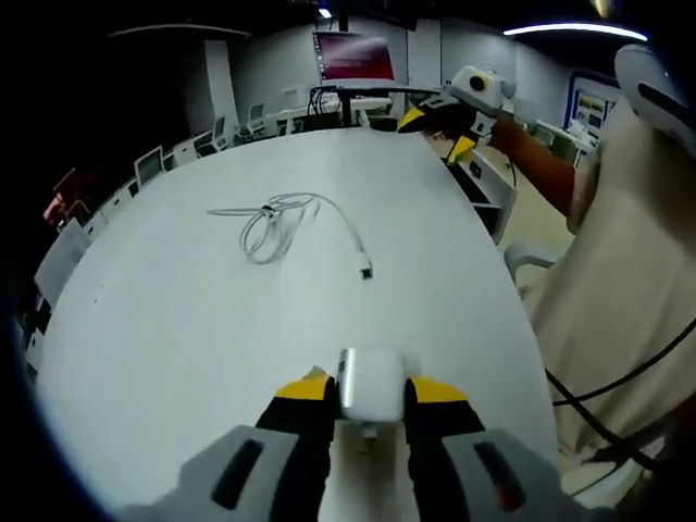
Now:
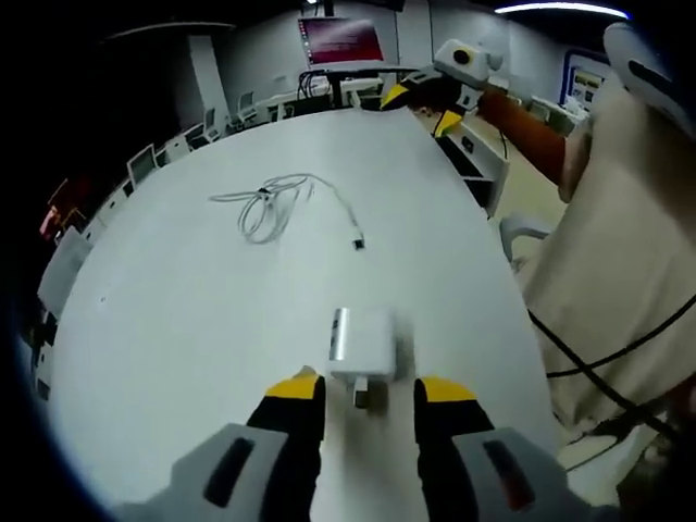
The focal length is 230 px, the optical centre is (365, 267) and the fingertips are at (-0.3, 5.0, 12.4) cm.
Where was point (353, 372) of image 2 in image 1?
[360, 420]
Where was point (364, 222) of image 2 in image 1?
[372, 248]
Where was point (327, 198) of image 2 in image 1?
[334, 220]
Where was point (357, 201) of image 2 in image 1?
[364, 225]
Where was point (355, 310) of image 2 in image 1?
[361, 349]
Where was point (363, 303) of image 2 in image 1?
[369, 337]
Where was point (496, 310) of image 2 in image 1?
[501, 336]
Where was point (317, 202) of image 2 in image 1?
[322, 224]
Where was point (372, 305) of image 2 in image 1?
[378, 339]
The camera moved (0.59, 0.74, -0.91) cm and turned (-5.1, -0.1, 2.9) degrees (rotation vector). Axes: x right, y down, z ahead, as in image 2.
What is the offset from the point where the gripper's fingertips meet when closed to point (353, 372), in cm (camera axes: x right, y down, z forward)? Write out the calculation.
Match in image 1: (360, 420)
Lens distortion: too large to triangulate
Depth by eye ≈ 10.9 cm
Right of the camera ≈ -0.6 cm
Down from the camera ≈ 5.3 cm
Offset = (right, down, depth) − fingertips = (-0.6, 5.3, 10.9) − (-0.3, 5.0, 12.4) = (-0.3, 0.3, -1.5) cm
Between the fingers? yes
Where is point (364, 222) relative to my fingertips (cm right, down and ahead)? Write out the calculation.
Match in image 1: (372, 248)
Lens distortion: small
Corrected for the turn = (372, 248) rotated by (5.1, 0.1, -2.9) degrees = (371, 227)
Shift in x = 371 − 364 = 7 px, too small to triangulate
Depth by eye ≈ 22.6 cm
Right of the camera = (x − centre x) × depth / focal length = (364 − 365) × 22.6 / 230 = -0.1 cm
Down from the camera = (y − centre y) × depth / focal length = (222 − 267) × 22.6 / 230 = -4.4 cm
Offset = (right, down, depth) − fingertips = (-0.1, -4.4, 22.6) − (-0.3, 5.0, 12.4) = (0.2, -9.4, 10.2) cm
Between the fingers? no
